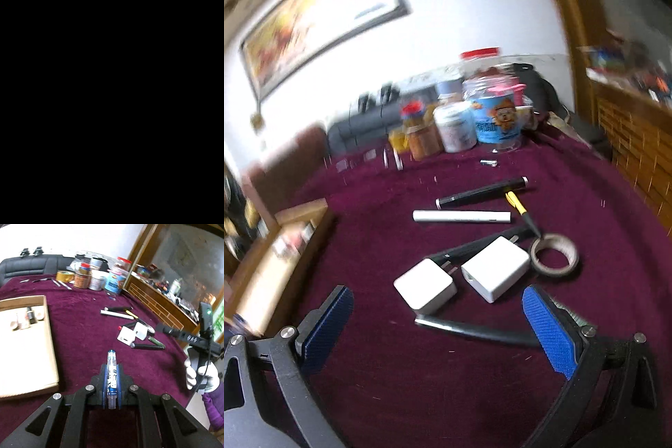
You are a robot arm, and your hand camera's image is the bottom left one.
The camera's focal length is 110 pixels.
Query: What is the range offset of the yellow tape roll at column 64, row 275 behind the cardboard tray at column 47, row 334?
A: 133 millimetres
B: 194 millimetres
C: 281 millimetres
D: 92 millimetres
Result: C
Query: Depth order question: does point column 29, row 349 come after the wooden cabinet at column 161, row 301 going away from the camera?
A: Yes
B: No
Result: B
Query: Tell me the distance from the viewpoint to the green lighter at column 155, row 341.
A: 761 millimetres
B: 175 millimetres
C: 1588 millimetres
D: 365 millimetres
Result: D
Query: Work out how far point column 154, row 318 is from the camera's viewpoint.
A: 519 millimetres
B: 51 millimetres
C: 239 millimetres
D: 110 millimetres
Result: A
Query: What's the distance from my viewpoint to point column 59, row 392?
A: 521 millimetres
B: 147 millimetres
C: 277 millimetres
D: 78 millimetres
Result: B
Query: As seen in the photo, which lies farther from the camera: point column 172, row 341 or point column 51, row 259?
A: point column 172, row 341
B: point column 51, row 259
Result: B
